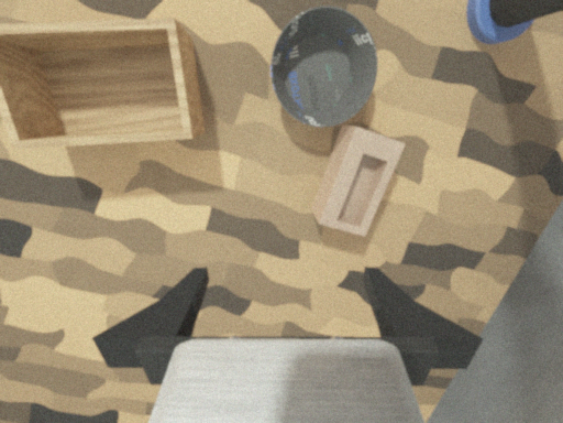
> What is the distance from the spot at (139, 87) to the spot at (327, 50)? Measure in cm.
25.0
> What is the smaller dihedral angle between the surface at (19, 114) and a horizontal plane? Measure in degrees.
90
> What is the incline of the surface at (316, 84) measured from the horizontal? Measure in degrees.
0
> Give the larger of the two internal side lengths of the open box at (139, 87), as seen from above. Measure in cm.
17.4
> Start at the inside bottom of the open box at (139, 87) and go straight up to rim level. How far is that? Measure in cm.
7.7
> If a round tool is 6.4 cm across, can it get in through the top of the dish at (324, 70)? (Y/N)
Y
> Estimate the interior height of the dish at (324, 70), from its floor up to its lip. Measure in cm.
4.4
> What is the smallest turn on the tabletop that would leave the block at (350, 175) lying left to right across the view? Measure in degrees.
72
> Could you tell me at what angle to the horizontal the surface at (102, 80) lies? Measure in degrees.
0
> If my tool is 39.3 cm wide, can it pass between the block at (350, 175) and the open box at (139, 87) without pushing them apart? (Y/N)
N
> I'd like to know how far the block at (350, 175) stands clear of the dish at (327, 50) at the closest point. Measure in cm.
1.1
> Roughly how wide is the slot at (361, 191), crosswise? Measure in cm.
3.6
